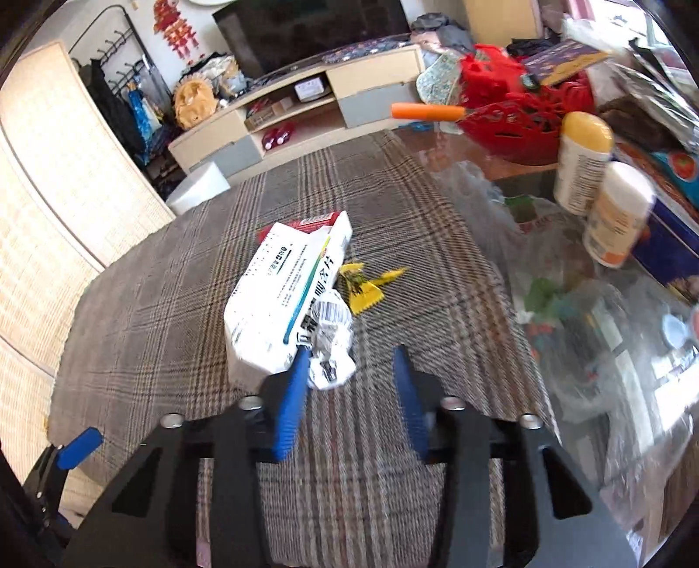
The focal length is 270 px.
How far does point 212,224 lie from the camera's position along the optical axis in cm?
39.3

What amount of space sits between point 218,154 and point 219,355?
146.9cm

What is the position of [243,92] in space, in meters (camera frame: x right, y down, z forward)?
(-0.642, -1.185, 1.232)

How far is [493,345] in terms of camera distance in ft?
0.53

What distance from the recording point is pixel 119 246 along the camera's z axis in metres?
0.77

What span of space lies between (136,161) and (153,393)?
2.14 metres

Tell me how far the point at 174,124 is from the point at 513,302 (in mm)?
2131

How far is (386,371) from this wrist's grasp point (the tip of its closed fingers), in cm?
5.8

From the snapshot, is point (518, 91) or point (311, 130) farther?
point (311, 130)

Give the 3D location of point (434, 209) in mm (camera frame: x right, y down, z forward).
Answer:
(84, -78, 251)

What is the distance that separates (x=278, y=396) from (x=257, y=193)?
39.0cm

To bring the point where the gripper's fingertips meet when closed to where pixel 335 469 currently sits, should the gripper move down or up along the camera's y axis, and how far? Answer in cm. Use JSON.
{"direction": "down", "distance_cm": 8.1}

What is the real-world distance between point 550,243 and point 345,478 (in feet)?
1.16

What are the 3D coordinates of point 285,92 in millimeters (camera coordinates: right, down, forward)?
(-358, -1093, 1191)

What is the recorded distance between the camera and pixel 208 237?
372mm

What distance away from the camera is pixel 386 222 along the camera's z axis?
0.26m

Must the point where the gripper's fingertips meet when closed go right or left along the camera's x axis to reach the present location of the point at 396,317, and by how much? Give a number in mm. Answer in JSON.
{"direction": "right", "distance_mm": 34}

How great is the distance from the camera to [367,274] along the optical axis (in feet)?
0.76

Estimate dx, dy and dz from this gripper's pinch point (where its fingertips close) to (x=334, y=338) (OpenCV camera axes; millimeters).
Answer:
(-11, -2, 51)

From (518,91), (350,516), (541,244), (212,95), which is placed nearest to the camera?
(350,516)

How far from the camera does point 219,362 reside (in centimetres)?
22.6

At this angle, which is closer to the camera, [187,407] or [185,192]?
[187,407]

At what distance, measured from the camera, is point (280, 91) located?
117.6 cm

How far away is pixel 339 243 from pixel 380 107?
4.269 ft

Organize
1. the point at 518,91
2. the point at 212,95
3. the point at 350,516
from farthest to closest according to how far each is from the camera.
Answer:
the point at 212,95
the point at 518,91
the point at 350,516

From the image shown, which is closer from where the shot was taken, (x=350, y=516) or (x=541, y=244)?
(x=350, y=516)

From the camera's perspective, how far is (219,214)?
16.00 inches
